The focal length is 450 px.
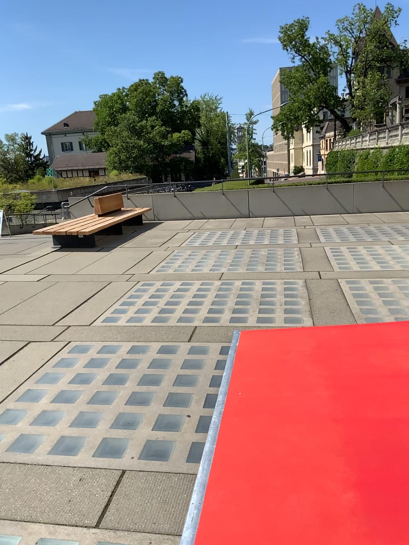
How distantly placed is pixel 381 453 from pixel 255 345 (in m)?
1.63

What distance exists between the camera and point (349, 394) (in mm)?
2779

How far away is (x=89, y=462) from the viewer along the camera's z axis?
239cm

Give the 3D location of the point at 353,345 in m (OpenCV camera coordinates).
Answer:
(1.15, 0.60, 3.46)

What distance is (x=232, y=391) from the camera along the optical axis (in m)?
3.03

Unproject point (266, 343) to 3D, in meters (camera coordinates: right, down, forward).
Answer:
(0.52, 0.64, 3.79)

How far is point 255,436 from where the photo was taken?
248 cm

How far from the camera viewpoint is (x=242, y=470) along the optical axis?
2.23 meters

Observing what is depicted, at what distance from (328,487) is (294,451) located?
0.30m

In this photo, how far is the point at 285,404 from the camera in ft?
9.05

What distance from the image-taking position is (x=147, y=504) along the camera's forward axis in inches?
83.9

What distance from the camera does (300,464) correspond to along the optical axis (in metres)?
2.22

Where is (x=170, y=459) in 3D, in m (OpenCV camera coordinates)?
(-0.18, 1.04, 2.44)

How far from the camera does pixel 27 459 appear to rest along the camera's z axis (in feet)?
7.93

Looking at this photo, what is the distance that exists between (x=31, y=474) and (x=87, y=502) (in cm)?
37
